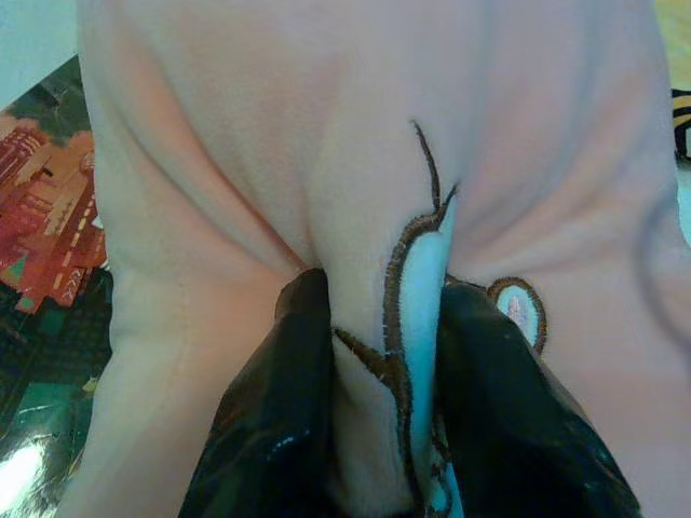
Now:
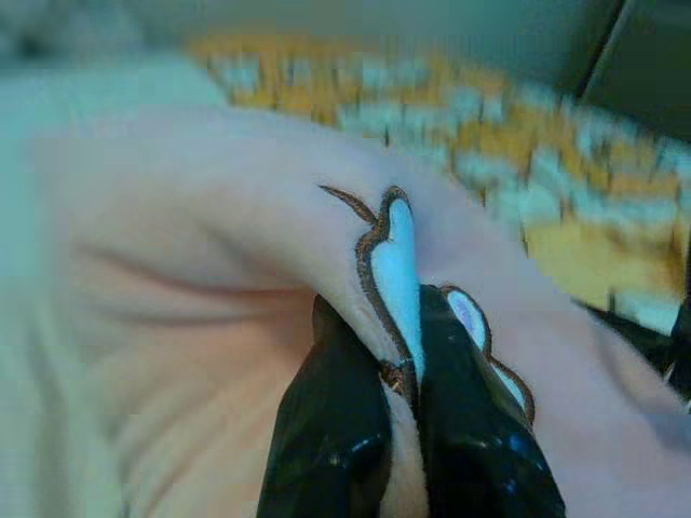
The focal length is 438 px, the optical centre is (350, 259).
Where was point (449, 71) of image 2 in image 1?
out of view
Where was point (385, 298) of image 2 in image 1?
moved
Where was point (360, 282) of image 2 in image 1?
moved
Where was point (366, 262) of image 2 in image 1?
moved
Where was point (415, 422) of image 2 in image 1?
on the gripper
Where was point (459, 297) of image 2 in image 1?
on the gripper
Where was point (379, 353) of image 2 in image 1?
moved
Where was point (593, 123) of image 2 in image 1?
out of view
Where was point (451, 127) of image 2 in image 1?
out of view
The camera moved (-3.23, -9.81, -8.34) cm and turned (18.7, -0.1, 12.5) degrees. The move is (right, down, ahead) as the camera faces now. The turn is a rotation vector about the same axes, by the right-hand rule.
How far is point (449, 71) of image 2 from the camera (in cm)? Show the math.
Match in image 1: out of view, so can't triangulate
Depth by eye ≈ 101.7 cm
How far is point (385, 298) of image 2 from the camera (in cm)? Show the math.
Match in image 1: it moved, so can't triangulate
Depth by eye ≈ 6.7 cm
